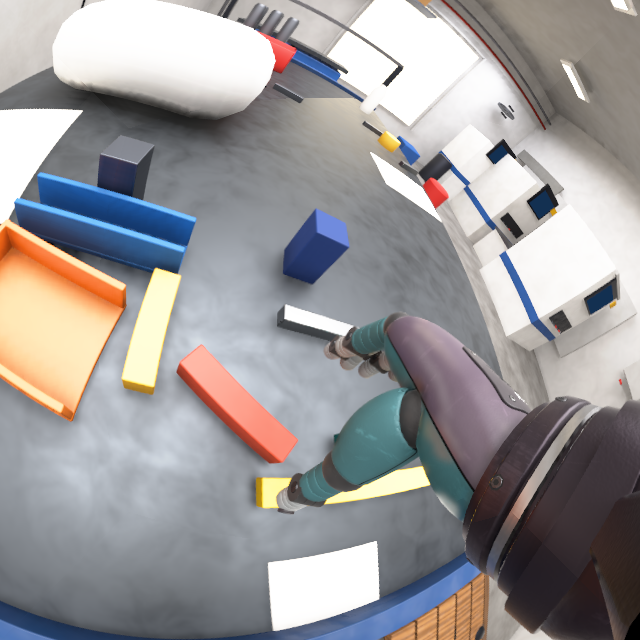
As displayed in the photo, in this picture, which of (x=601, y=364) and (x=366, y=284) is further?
(x=601, y=364)

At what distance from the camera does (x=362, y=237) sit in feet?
1.862

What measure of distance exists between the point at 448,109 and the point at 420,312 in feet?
23.664

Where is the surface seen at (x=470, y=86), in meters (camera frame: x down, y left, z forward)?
(-5.403, -3.482, 4.304)

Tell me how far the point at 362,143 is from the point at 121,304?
3.605 feet

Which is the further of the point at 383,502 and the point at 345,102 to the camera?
the point at 345,102

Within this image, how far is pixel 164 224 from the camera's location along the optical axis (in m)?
0.276

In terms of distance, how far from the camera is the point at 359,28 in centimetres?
340.4

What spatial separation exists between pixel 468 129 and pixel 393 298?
21.753ft

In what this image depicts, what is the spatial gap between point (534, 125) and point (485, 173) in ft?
10.282

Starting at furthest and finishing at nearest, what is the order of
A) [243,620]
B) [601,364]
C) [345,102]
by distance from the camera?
[601,364] → [345,102] → [243,620]

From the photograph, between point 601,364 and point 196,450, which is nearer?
point 196,450

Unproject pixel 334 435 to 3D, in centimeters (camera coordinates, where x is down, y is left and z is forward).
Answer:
(13.4, -1.7, 30.9)

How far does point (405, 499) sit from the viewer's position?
31.8 cm

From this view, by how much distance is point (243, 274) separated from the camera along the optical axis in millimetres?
350

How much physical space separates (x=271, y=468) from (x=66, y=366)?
220 mm

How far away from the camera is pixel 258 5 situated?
91.8 cm

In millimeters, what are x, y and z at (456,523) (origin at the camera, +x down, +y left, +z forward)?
(334, -224, 343)

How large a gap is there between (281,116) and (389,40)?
19.669ft

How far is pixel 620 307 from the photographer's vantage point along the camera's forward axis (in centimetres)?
294.4

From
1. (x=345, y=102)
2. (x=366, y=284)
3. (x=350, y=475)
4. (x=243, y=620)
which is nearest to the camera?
(x=350, y=475)

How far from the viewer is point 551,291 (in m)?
3.069

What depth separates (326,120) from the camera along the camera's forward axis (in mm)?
914
